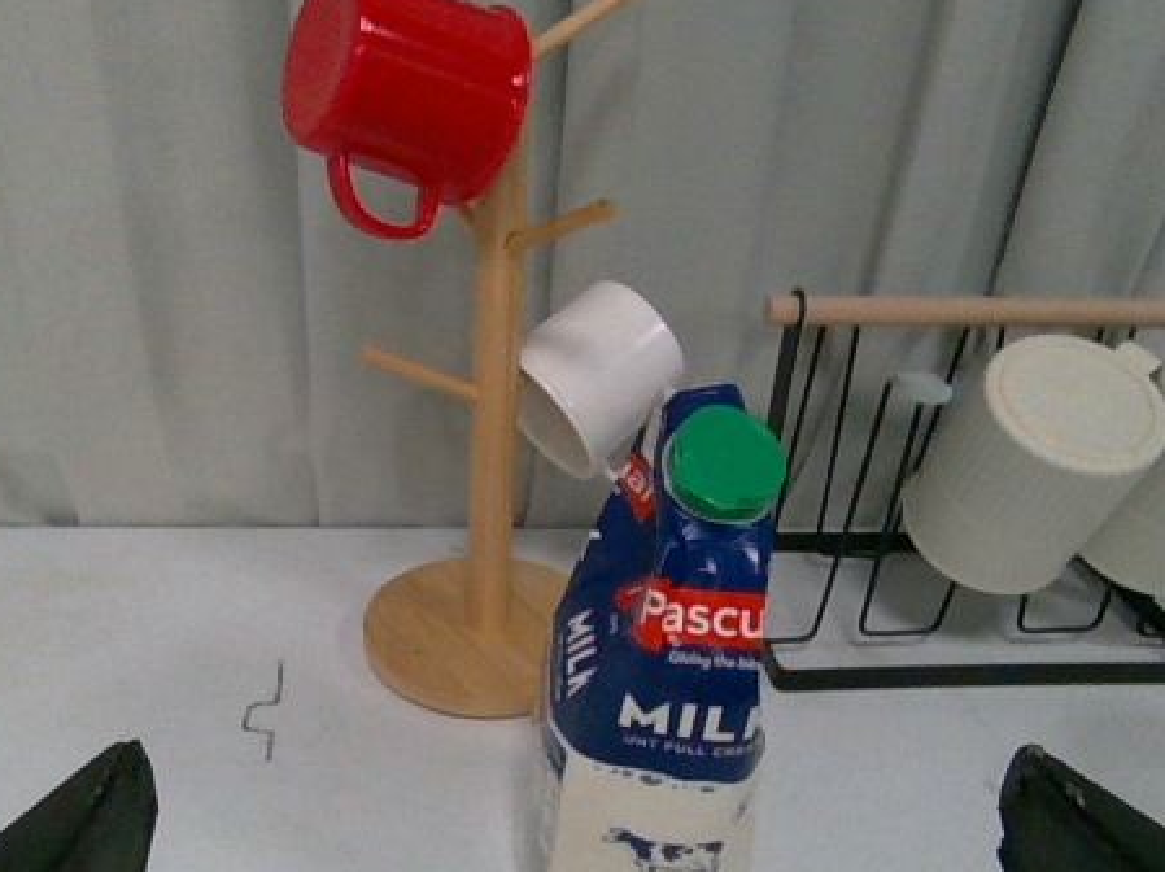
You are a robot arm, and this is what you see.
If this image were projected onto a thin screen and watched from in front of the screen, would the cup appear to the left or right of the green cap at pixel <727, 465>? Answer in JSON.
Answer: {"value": "left"}
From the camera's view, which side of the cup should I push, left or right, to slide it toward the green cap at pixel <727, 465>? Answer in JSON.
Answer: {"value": "left"}
